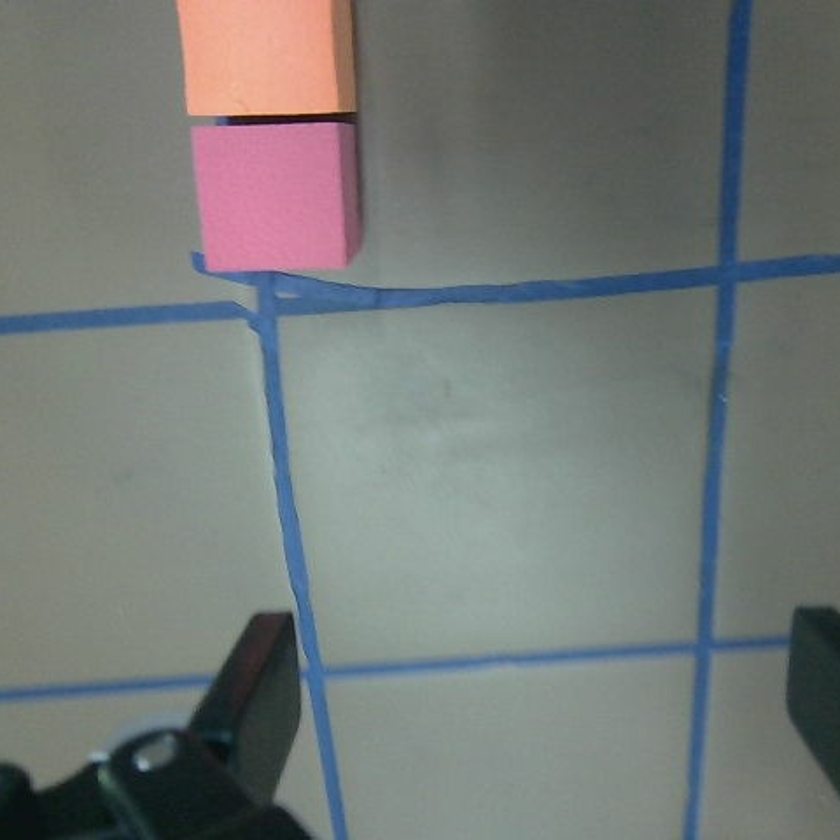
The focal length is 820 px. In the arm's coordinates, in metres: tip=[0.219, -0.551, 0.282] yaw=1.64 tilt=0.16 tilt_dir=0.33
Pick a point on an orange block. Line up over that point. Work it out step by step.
Orange block: pixel (258, 56)
Going straight down, the gripper lands at: (496, 302)
Gap right in the image: about -0.090 m
Gap up in the image: about 0.113 m
Image right, in the arm's axes = (cos(yaw), sin(yaw)) = (cos(1.64), sin(1.64)) = (-0.069, 0.998)
Image up, in the arm's axes = (-sin(yaw), cos(yaw)) = (-0.998, -0.069)
Move = gap right * image right + gap up * image up = -0.090 * (-0.069, 0.998) + 0.113 * (-0.998, -0.069) = (-0.107, -0.098) m
Target = tip + move = (0.219, -0.551) + (-0.107, -0.098) = (0.112, -0.649) m
Length of the move = sqrt((-0.107)^2 + (-0.098)^2) = 0.145 m
Lined up before moving (within 0.02 m)? 0.145 >= 0.02, so no
